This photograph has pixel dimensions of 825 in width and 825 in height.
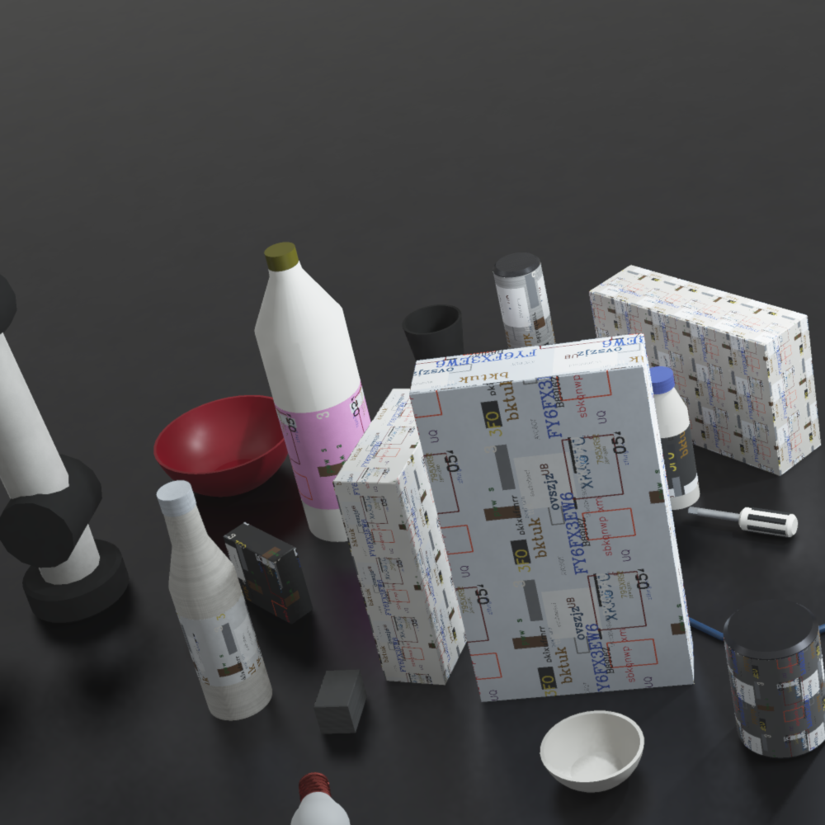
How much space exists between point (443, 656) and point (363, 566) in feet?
0.380

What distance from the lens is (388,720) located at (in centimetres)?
161.9

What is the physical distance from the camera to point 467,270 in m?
2.342

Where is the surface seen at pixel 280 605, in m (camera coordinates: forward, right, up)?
(1.768, -0.127, -0.185)

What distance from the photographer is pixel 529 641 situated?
1.573 metres

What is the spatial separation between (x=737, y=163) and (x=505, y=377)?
1.107m

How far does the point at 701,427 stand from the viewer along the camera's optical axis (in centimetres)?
187.2

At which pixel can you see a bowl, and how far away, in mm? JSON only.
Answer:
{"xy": [592, 750], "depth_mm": 1526}

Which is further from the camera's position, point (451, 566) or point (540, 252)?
point (540, 252)

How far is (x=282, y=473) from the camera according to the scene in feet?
6.598

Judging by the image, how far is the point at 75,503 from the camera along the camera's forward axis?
1.809 m

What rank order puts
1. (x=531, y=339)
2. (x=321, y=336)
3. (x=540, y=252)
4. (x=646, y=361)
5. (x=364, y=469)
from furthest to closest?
(x=540, y=252) > (x=531, y=339) > (x=321, y=336) > (x=364, y=469) > (x=646, y=361)

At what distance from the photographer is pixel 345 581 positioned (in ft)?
5.948

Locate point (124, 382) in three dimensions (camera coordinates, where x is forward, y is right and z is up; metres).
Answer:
(2.269, -0.353, 0.037)

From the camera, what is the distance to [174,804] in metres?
1.581

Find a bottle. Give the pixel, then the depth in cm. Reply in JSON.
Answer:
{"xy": [675, 440], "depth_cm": 176.3}

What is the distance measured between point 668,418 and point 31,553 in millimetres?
633

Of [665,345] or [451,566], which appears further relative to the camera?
[665,345]

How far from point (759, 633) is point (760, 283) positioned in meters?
0.794
